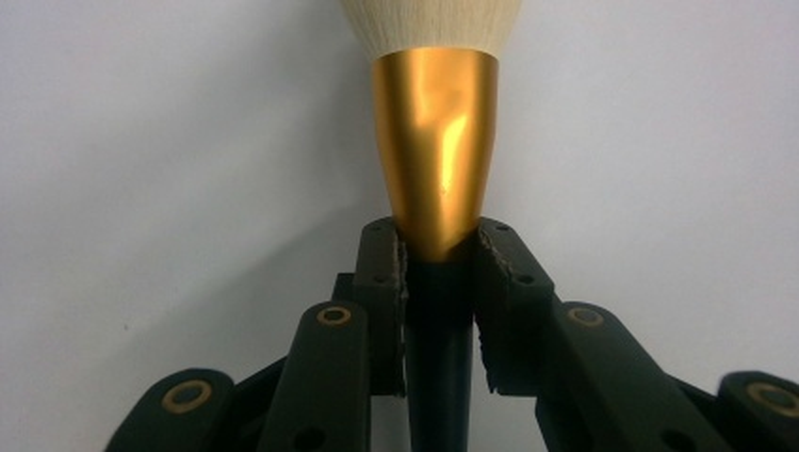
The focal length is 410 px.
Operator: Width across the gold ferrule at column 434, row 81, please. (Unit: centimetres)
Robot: Around 2.2 cm across.
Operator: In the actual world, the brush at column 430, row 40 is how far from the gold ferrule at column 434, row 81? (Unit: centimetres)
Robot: 0.7 cm or so.
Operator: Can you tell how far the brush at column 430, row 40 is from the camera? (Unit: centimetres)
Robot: Close to 7.4 cm.
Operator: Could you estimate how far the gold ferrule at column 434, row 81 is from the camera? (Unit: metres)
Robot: Its depth is about 0.075 m.
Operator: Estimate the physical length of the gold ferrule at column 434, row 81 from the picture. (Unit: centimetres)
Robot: It comes to about 4.0 cm.
